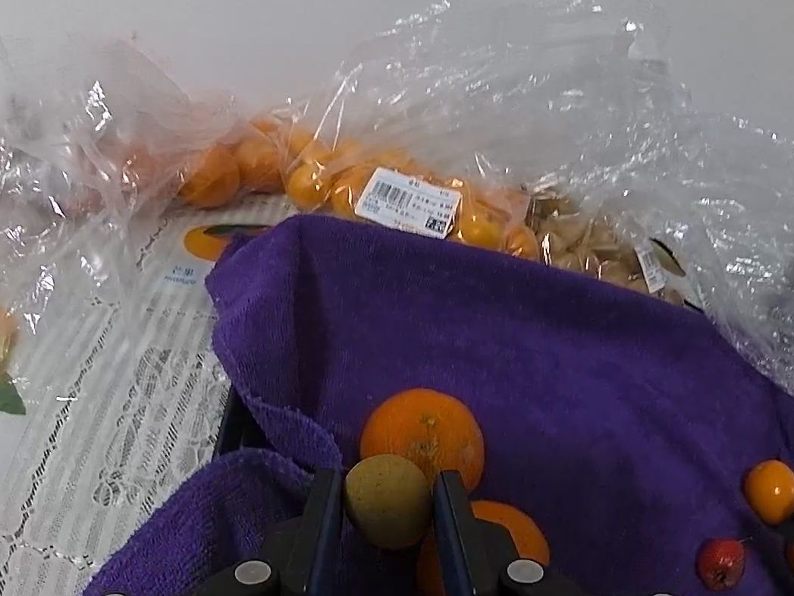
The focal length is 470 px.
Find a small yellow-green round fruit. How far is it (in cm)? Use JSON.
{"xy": [387, 498], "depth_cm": 11.0}
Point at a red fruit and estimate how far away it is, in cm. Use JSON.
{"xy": [720, 563], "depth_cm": 14.3}
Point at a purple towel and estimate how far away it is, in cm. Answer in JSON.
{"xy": [544, 370], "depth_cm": 22.4}
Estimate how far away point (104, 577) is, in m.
0.09
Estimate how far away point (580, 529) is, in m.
0.16
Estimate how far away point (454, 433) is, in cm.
14.4
